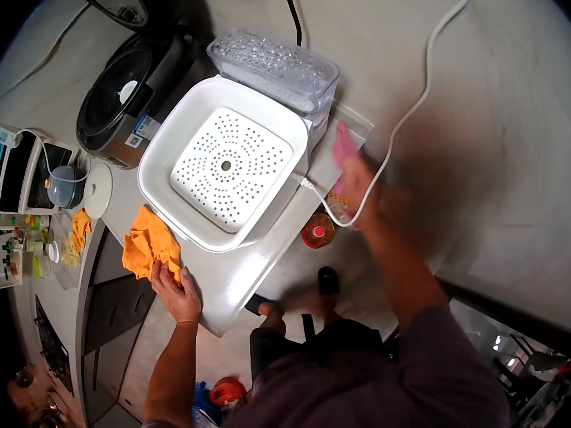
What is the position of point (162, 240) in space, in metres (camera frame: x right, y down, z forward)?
(-0.299, 0.062, 0.471)

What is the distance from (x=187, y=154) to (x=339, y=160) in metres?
0.307

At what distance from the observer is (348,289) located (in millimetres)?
1185

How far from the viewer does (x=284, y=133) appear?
1.233ft

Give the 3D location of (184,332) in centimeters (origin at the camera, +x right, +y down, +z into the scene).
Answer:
(-22.0, 25.0, 38.6)

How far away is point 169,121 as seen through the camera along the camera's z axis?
32.6 cm

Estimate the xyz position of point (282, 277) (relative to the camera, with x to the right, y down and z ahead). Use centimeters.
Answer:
(-1.9, 36.3, 121.8)

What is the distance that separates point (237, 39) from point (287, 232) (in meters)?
0.379

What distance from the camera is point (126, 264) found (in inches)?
16.89

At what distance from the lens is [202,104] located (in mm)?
356

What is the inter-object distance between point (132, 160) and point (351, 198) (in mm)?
485

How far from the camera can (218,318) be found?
18.03 inches

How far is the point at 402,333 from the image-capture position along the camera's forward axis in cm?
27.4

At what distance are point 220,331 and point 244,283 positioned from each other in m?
0.141

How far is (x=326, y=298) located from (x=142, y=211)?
1044 millimetres

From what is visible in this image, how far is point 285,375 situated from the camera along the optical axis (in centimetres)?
34.9

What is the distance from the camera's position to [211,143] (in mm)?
389

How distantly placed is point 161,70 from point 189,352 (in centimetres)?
56.6
